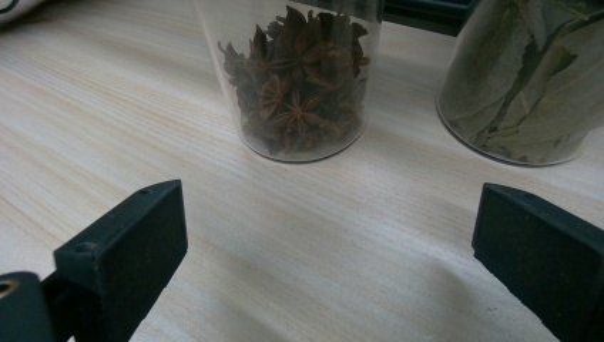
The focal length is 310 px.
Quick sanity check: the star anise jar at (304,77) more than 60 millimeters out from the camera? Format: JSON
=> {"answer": true}
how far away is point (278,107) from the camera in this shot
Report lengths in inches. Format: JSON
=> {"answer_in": 4.5}
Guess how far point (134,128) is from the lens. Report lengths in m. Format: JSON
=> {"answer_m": 0.156}
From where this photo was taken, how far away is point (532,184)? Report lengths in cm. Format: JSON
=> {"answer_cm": 12.2}
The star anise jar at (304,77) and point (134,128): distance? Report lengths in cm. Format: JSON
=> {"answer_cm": 10.0}
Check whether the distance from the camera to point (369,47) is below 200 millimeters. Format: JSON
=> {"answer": true}
